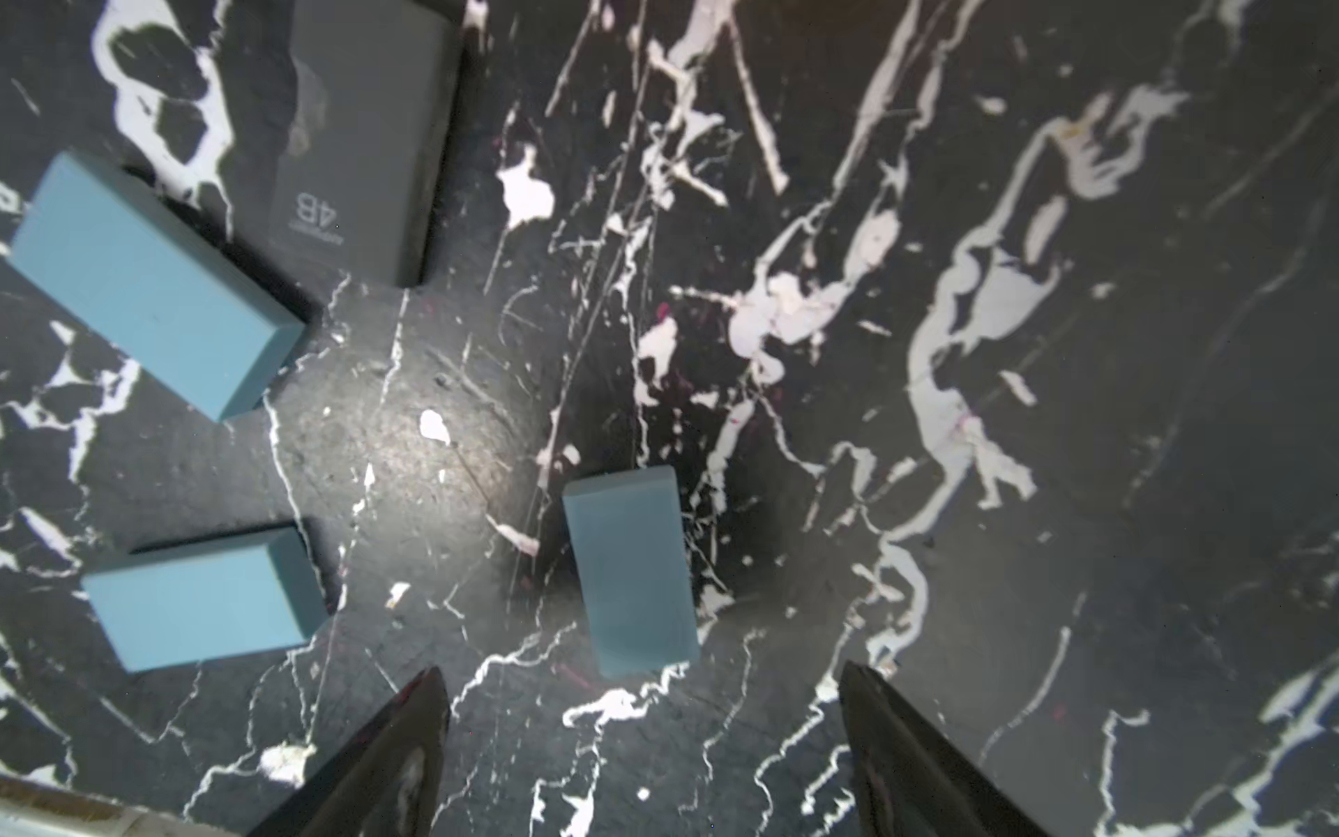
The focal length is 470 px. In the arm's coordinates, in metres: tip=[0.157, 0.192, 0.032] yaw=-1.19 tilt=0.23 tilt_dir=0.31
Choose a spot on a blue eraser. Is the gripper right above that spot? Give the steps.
Blue eraser: pixel (100, 245)
Going straight down, the gripper lands at: (654, 642)
Gap right in the image ≈ -0.103 m
Gap up in the image ≈ 0.081 m
Image right, in the arm's axes = (cos(yaw), sin(yaw)) = (cos(-1.19), sin(-1.19)) = (0.372, -0.928)
Image up, in the arm's axes = (-sin(yaw), cos(yaw)) = (0.928, 0.372)
Move = gap right · image right + gap up · image up = -0.103 · (0.372, -0.928) + 0.081 · (0.928, 0.372) = (0.037, 0.126) m
Goal = tip + move = (0.157, 0.192) + (0.037, 0.126) = (0.194, 0.318) m
Length of the move = √(0.037² + 0.126²) = 0.131 m
Lined up (within 0.02 m)? 0.131 ≥ 0.02, so no
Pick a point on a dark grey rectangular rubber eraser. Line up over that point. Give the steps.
Dark grey rectangular rubber eraser: pixel (374, 50)
Going straight down, the gripper lands at: (654, 642)
Gap right in the image ≈ -0.049 m
Gap up in the image ≈ 0.110 m
Image right, in the arm's axes = (cos(yaw), sin(yaw)) = (cos(-1.19), sin(-1.19)) = (0.372, -0.928)
Image up, in the arm's axes = (-sin(yaw), cos(yaw)) = (0.928, 0.372)
Move = gap right · image right + gap up · image up = -0.049 · (0.372, -0.928) + 0.110 · (0.928, 0.372) = (0.084, 0.086) m
Goal = tip + move = (0.157, 0.192) + (0.084, 0.086) = (0.241, 0.278) m
Length of the move = √(0.084² + 0.086²) = 0.120 m
Already lined up (within 0.02 m)? 0.120 ≥ 0.02, so no
